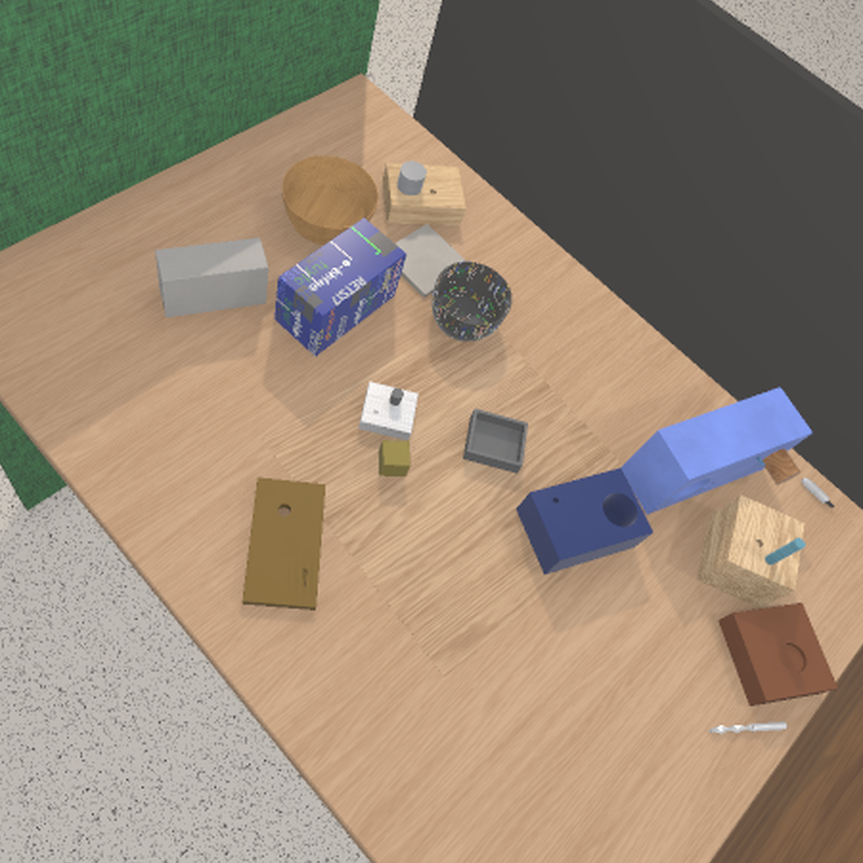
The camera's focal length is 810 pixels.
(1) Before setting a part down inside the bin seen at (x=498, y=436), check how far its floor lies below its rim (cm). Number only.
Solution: 1.7
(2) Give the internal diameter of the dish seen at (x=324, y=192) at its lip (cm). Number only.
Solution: 12.8
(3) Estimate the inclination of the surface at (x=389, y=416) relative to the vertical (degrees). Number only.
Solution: 88
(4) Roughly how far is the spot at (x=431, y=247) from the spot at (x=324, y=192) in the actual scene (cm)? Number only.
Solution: 17.3
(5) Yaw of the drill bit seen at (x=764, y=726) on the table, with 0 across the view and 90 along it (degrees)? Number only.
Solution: 7
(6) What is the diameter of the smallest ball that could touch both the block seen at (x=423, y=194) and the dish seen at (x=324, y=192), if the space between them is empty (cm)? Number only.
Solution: 2.3
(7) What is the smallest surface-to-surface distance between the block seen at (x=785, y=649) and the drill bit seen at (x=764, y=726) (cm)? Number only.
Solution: 1.8
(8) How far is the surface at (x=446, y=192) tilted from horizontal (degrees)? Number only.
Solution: 0
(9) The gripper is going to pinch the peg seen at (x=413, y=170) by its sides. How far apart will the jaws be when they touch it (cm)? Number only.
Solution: 3.6
